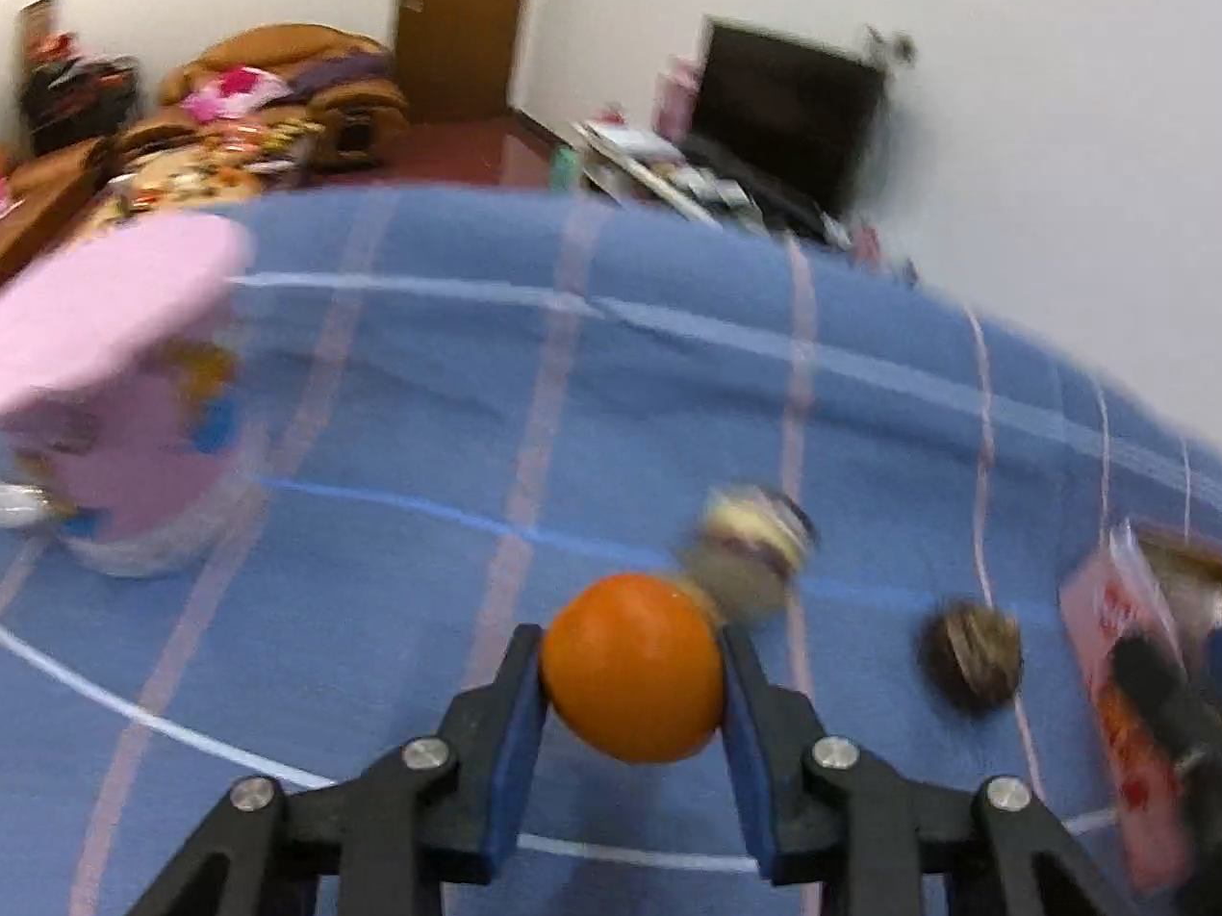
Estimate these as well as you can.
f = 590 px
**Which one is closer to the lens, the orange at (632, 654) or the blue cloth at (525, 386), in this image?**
Between the blue cloth at (525, 386) and the orange at (632, 654), the nearer to the camera turns out to be the orange.

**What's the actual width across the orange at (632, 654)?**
The orange at (632, 654) is roughly 3.3 centimetres across.

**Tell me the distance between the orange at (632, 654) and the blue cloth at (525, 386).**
The distance of the orange at (632, 654) from the blue cloth at (525, 386) is about 14.4 centimetres.

